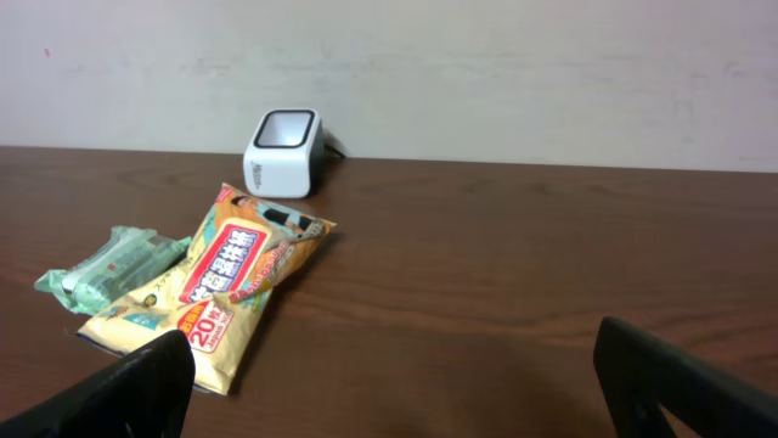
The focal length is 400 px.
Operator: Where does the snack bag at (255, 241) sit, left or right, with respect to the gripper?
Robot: Left for the snack bag at (255, 241).
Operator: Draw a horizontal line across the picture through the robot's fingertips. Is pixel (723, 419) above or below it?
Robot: In the picture, pixel (723, 419) is below the robot's fingertips.
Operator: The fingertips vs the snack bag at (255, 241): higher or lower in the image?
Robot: The fingertips are lower in the image.
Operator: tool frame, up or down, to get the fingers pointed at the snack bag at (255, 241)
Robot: It's down in the gripper's frame.
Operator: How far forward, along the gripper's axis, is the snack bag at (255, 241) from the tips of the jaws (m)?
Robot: 0.230 metres or so.
